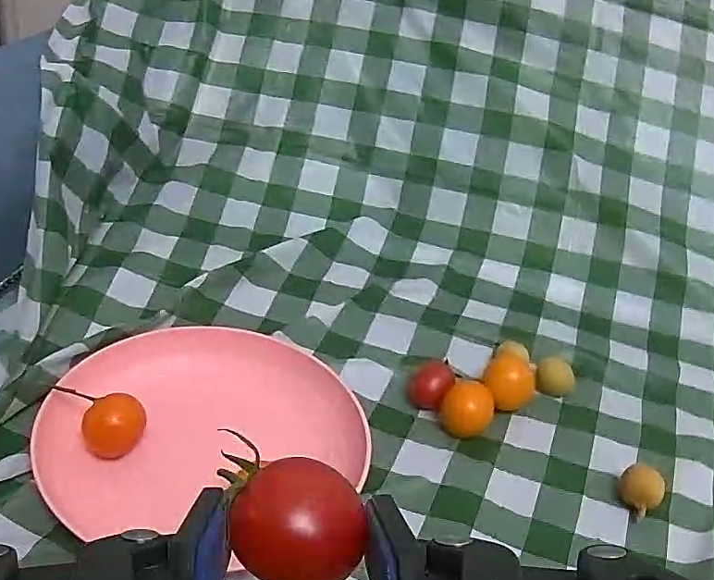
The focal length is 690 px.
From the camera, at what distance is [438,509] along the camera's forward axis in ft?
1.273

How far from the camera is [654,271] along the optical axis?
0.572 metres

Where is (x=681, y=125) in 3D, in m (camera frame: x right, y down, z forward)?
(0.313, -0.162, 0.604)

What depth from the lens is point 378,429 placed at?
17.62 inches

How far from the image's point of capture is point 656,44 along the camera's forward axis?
60.9 centimetres

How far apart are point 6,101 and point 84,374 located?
0.781 ft

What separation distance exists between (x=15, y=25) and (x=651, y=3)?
0.977 m

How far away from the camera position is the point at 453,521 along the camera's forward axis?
38.1cm

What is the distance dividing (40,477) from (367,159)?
1.406ft

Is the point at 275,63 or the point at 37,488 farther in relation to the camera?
the point at 275,63

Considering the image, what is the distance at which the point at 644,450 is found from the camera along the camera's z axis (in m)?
0.443

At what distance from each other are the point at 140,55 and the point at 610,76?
450 mm

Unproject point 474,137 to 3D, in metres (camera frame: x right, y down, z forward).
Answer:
(0.111, -0.144, 0.635)

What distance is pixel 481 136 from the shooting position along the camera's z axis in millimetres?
634

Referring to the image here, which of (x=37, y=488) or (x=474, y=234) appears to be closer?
(x=37, y=488)

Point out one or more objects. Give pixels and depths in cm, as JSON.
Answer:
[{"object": "red tomato", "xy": [300, 523], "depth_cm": 12.6}]

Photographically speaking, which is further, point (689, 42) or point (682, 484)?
point (689, 42)

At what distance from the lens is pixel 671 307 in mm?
557
